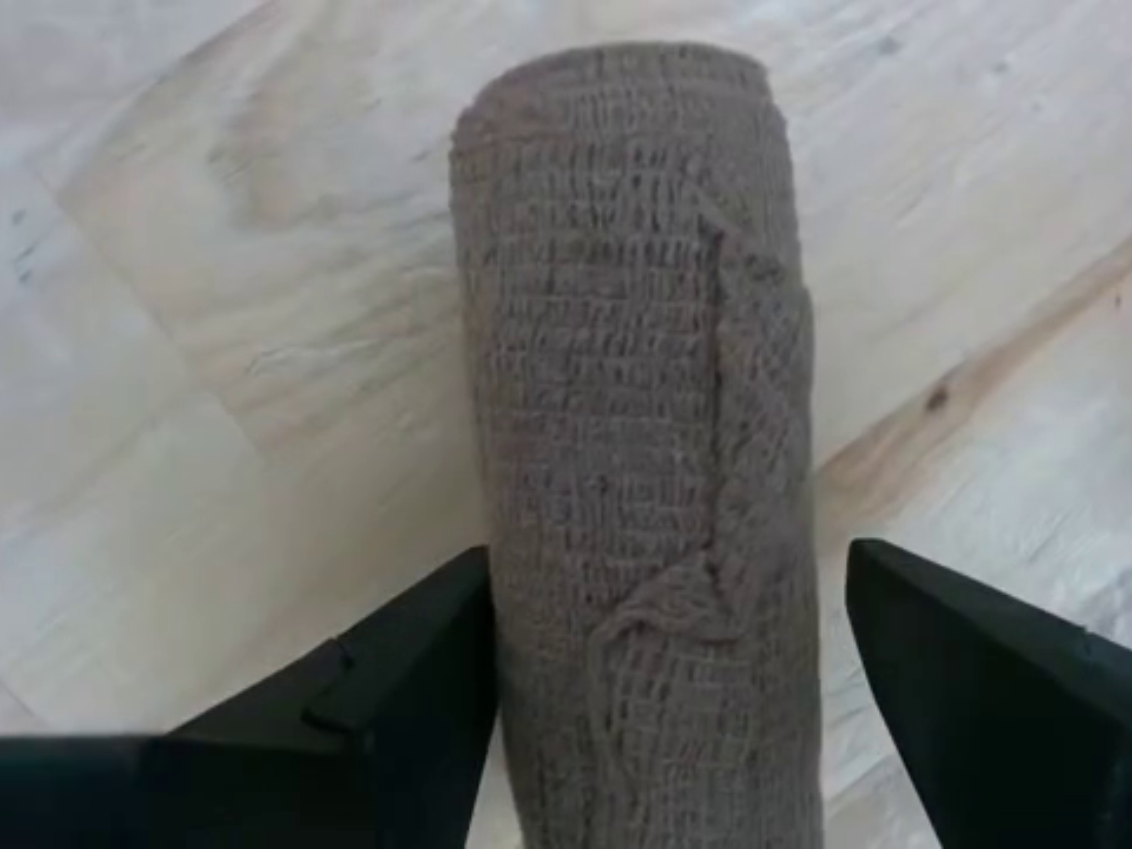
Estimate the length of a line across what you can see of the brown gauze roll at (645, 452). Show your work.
Physical span: about 3.8 cm
Endpoints: (482, 469), (810, 436)
Span in the image = sqrt((810 - 482)^2 + (469 - 436)^2) = 330 px
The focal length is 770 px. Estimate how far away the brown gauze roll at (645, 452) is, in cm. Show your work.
Depth = focal length * physical span / span in the image = 770 * 3.8 / 330 = 8.9 cm
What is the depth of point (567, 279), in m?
0.080
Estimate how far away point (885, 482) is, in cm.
13.8
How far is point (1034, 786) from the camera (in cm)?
6.7
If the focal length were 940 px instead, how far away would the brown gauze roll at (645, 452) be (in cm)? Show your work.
Depth = focal length * physical span / span in the image = 940 * 3.8 / 330 = 10.8 cm
